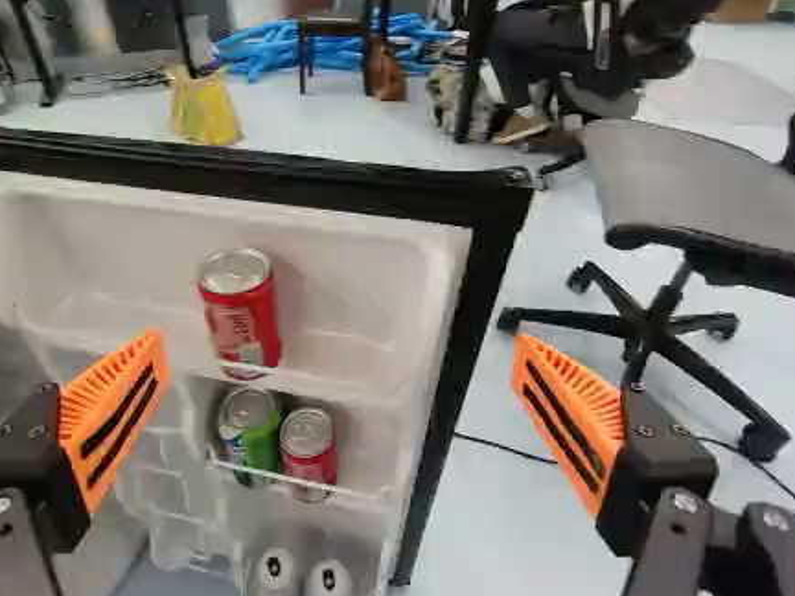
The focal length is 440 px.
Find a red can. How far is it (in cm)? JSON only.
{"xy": [240, 309], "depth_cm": 33.1}
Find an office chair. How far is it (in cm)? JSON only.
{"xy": [727, 206], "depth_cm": 75.5}
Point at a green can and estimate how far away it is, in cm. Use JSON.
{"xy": [251, 433], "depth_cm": 44.0}
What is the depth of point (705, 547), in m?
0.096
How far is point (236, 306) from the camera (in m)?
0.328
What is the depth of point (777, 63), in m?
3.472
